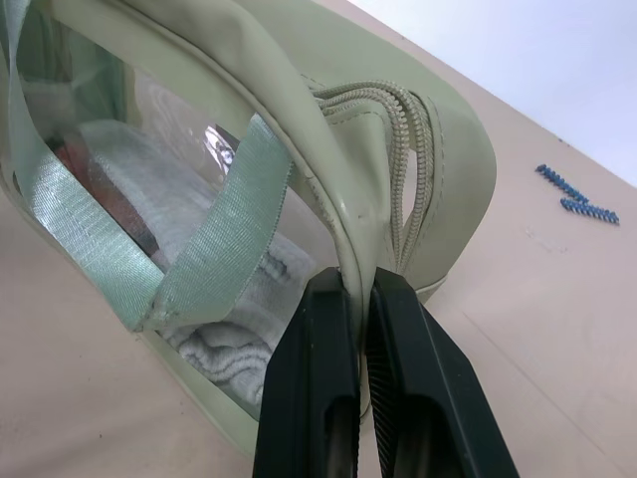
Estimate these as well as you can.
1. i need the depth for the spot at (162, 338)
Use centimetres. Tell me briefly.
The distance between the lens and the spot at (162, 338) is 19 centimetres.
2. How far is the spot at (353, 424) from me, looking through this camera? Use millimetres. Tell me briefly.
From the viewpoint of this photo, the spot at (353, 424) is 62 millimetres away.
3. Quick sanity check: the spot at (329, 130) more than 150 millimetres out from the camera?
no
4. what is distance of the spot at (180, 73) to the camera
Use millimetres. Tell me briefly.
The spot at (180, 73) appears at a camera distance of 106 millimetres.
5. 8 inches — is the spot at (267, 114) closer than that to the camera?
yes
